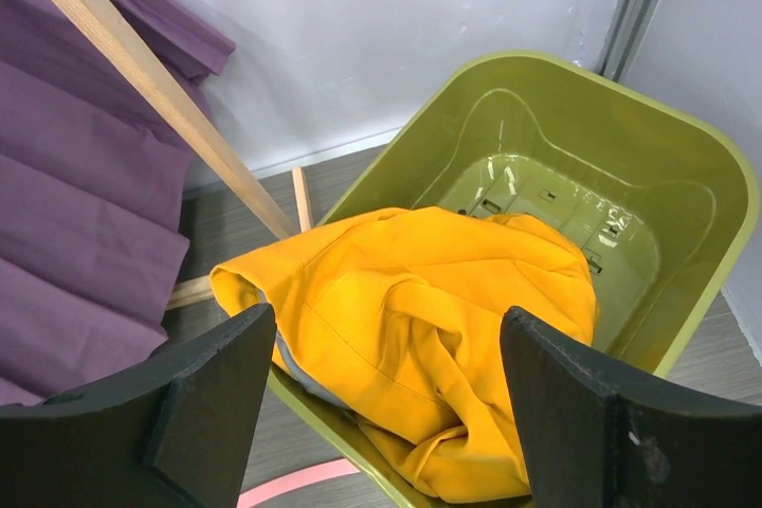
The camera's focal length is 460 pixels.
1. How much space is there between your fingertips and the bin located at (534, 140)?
42.8 cm.
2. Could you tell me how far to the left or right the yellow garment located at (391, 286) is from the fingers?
Right by 0.2 cm.
